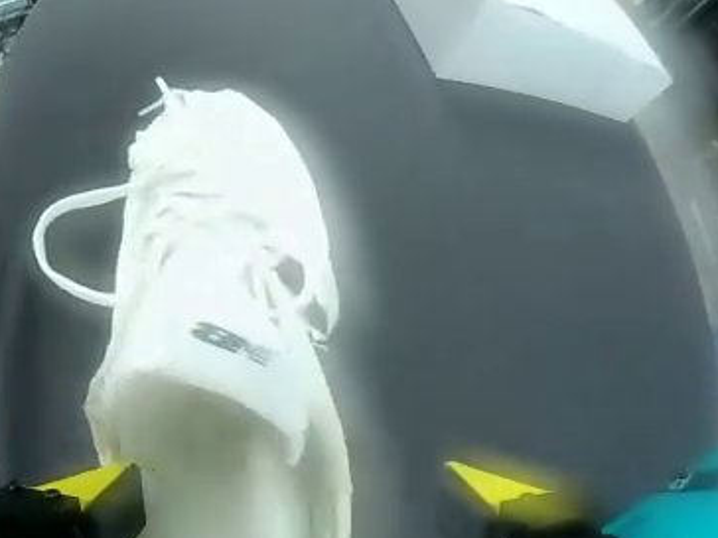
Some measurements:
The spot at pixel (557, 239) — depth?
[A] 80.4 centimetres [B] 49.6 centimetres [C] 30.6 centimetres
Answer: C
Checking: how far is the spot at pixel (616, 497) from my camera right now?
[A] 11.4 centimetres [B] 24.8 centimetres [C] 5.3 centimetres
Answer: B
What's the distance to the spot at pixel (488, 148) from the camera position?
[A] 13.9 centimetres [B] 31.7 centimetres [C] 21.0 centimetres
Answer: B
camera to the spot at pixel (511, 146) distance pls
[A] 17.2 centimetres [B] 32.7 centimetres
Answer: B
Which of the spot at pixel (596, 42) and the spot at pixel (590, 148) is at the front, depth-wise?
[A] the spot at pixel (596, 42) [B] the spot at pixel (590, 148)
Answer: A
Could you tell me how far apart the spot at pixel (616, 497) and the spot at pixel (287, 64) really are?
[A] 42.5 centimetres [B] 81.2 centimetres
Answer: A
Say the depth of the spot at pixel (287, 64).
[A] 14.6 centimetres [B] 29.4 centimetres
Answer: B
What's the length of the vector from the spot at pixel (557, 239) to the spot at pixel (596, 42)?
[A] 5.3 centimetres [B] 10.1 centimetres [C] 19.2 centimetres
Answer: C
